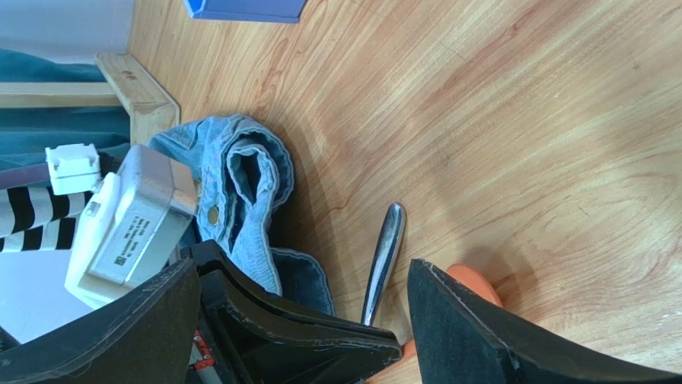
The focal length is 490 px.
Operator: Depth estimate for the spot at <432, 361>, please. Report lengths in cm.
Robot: I'd estimate 12 cm.
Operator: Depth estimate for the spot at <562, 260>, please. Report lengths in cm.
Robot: I'd estimate 20 cm.
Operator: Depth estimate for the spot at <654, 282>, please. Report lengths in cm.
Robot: I'd estimate 17 cm.
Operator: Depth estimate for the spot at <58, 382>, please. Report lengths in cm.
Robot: I'd estimate 6 cm.
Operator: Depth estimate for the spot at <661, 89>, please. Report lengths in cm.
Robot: I'd estimate 17 cm.
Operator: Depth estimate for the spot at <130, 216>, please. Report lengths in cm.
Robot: I'd estimate 16 cm.
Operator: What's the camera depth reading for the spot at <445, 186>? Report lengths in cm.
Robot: The camera is 24 cm from the spot at <445, 186>.
